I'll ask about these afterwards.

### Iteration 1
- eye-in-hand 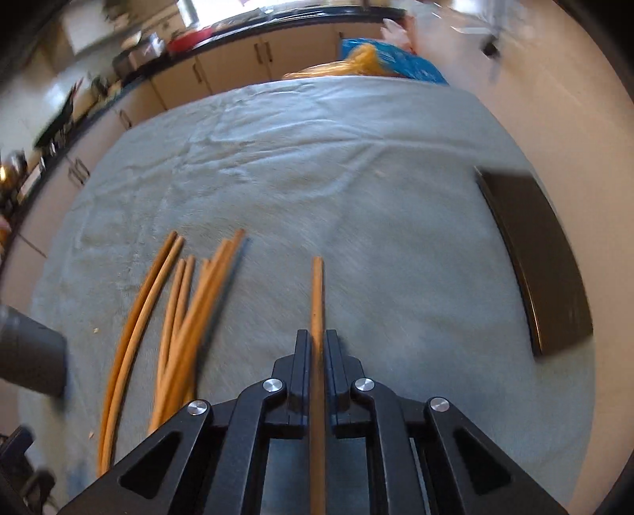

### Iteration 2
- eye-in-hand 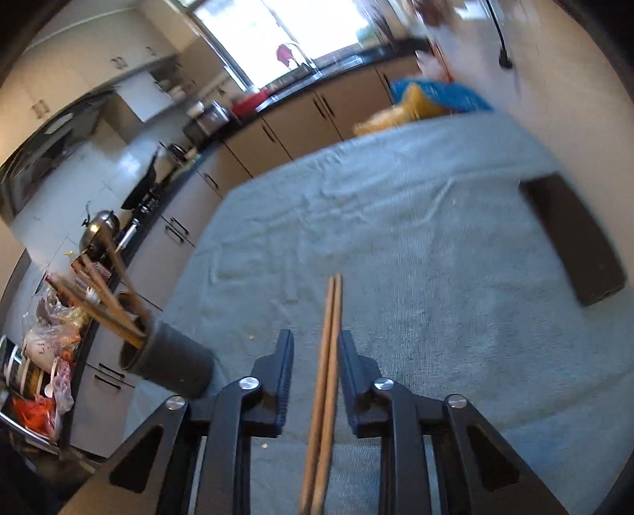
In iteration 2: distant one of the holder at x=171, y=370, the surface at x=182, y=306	The surface at x=182, y=306
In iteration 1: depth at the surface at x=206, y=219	182 mm
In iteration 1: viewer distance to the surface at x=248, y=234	168 mm
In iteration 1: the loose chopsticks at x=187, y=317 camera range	135 mm
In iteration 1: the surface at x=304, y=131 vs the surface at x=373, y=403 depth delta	148 mm
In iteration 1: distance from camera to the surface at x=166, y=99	1022 mm
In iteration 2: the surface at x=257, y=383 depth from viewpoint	76 mm
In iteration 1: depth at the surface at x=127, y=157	286 mm
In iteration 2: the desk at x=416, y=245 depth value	231 mm
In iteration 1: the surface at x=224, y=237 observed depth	170 mm
